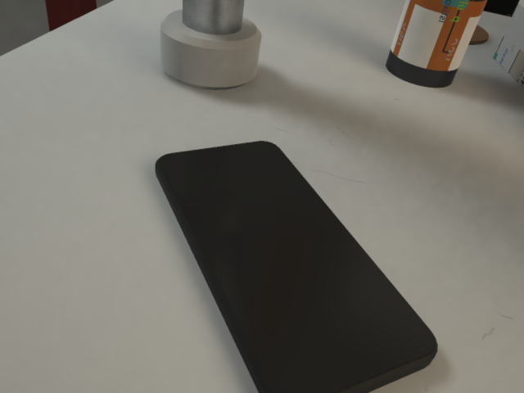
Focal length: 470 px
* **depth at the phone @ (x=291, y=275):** 19.2 cm
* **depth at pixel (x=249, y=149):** 26.1 cm
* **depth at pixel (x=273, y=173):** 24.6 cm
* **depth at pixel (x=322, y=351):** 16.6 cm
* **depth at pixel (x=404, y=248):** 22.7 cm
